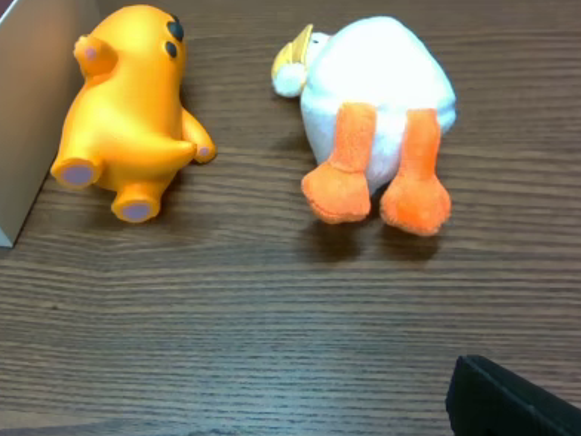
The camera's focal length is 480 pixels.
**Question:** Give the depth of the surface at (568, 132) relative to the camera. Answer in cm.
**Answer:** Roughly 31.2 cm

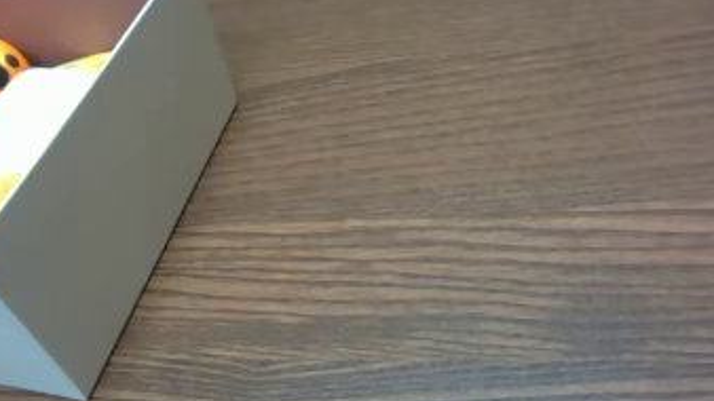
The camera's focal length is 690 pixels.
**Question:** Give the depth of the surface at (294, 89) relative to the camera. Answer in cm.
**Answer:** Roughly 38.6 cm

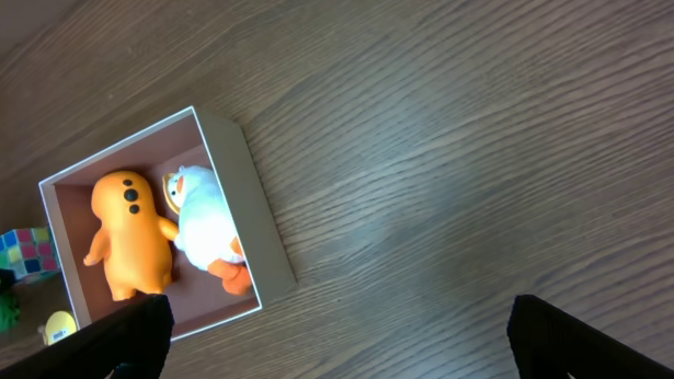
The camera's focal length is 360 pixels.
**Question:** Give the depth of the surface at (409, 345) relative to the camera. Answer in cm.
**Answer:** Roughly 36.2 cm

